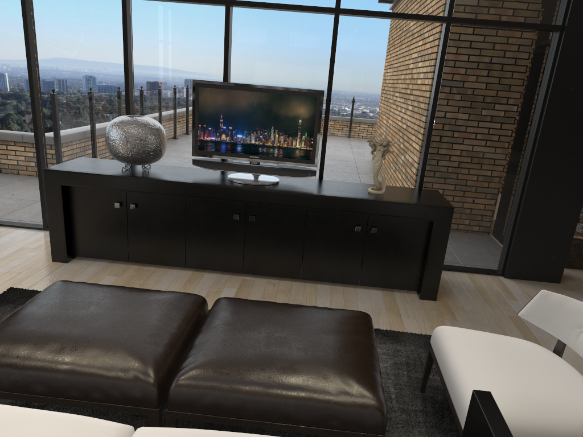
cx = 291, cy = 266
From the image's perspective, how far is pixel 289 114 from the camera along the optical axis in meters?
3.76

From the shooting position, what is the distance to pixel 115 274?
386 cm

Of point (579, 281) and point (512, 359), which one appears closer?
point (512, 359)

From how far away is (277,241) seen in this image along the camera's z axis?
3.89m

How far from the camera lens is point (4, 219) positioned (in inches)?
187

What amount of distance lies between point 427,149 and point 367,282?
125 centimetres

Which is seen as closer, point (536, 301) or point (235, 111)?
point (536, 301)

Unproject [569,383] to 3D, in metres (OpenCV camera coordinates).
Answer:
(1.14, 0.48, 2.05)

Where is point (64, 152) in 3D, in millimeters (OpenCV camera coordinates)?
(-2027, -1018, 4491)

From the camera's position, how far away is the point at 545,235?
4314mm

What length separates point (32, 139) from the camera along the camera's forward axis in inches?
176

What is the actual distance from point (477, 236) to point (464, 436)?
333 centimetres

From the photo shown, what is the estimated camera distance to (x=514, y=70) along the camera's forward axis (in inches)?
157

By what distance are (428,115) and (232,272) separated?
2064 millimetres

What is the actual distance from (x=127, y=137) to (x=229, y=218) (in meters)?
0.95

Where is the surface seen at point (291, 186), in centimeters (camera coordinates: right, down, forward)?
(0, -62, 385)

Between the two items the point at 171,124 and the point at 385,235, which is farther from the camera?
the point at 171,124

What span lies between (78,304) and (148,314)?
329 mm

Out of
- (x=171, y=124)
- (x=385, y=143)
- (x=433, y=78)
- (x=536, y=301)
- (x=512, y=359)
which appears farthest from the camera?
(x=171, y=124)

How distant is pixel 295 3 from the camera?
12.9 ft

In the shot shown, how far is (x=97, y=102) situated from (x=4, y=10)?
990mm

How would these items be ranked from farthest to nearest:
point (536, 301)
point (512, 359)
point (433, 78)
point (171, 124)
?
1. point (171, 124)
2. point (433, 78)
3. point (536, 301)
4. point (512, 359)

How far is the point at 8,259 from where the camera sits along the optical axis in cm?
398
